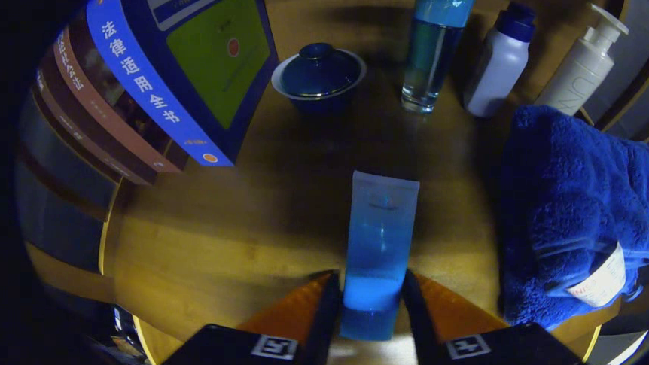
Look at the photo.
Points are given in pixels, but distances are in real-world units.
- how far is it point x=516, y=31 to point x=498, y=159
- 12.7 cm
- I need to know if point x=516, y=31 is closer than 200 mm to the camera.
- yes
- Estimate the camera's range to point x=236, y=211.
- 18.6 cm
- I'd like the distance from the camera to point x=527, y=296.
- 8.9 cm
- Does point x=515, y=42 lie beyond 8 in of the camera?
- no
